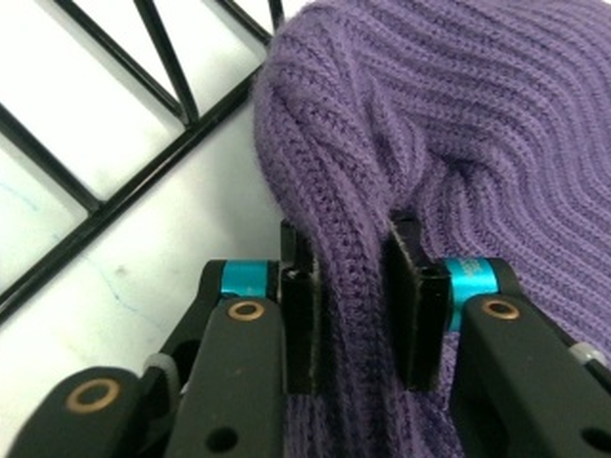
Prompt: How far off is the purple ribbed knitted cloth at (510, 163) from whoever took this picture?
Response: Around 9.7 cm

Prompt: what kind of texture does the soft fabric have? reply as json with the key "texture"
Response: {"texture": "ribbed knit"}

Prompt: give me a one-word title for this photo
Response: grasp

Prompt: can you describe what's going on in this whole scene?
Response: a black gripper with teal bands on its fingers is pinching a fold of purple knitted fabric. the fabric fills much of the right side, and a black wire rack or frame sits at the upper left. the surface underneath is whitish with a few faint blue marks.

Prompt: I want to know how far the surface at (379, 317) is from the camera.
Response: Around 8.4 cm

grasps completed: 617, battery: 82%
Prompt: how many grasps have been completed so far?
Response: 617 grasps have been completed so far.

Prompt: Distance of the surface at (39, 73) relative to the surface at (379, 317)?
Response: Around 9.6 cm

